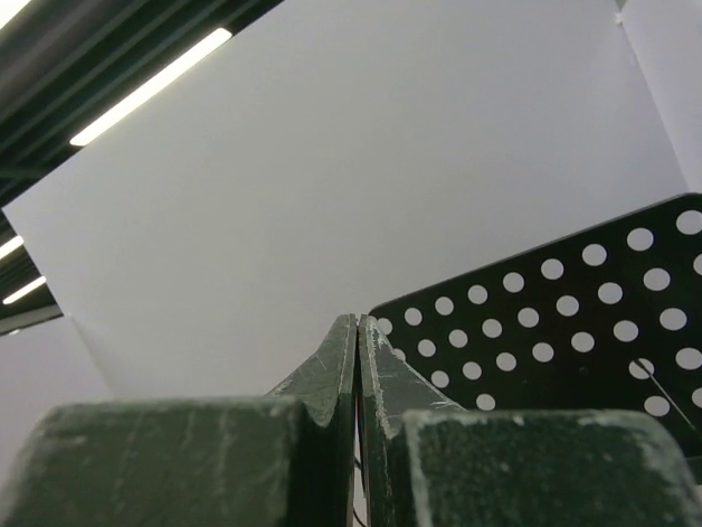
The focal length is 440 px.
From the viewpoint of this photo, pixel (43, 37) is 187.9 centimetres away.
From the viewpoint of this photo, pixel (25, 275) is 386.1 centimetres away.
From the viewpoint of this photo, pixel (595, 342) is 45.6 centimetres away.
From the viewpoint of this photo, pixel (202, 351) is 92.0 centimetres away.
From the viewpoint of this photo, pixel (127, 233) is 91.8 centimetres away.
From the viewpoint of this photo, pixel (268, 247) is 82.9 centimetres away.
